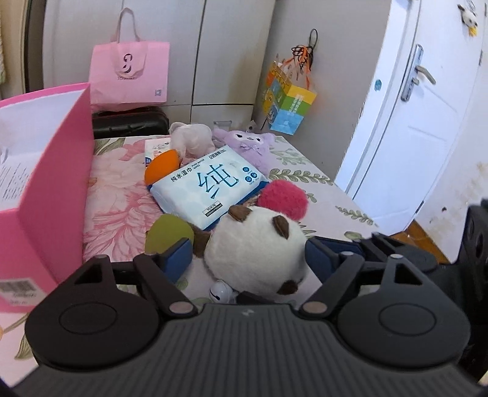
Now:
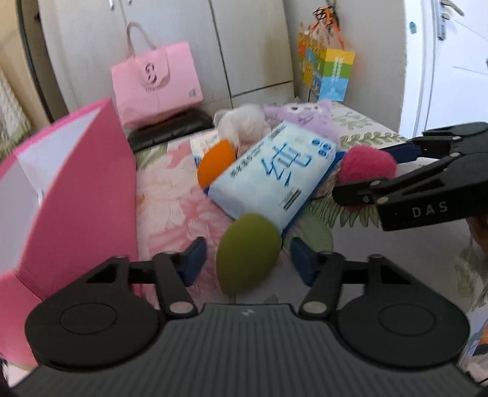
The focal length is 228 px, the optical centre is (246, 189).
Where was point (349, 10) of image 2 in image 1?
[325, 55]
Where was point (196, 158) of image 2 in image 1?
[147, 158]
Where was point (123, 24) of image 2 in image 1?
[120, 6]
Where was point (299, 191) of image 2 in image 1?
[221, 205]
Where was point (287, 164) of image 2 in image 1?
[217, 181]
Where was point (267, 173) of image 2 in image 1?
[200, 184]
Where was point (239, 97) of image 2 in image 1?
[199, 107]
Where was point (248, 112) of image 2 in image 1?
[198, 131]
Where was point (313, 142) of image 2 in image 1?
[244, 169]
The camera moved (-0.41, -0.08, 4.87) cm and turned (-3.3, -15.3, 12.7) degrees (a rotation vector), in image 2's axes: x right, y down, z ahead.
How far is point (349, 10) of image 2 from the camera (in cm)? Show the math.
Same point in image 1: (325, 55)
Lens distortion: too large to triangulate
Depth by eye ~ 51.1 cm
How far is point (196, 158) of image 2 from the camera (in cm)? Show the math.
Same point in image 1: (147, 158)
Lens distortion: too large to triangulate
Depth by eye ~ 25.7 cm
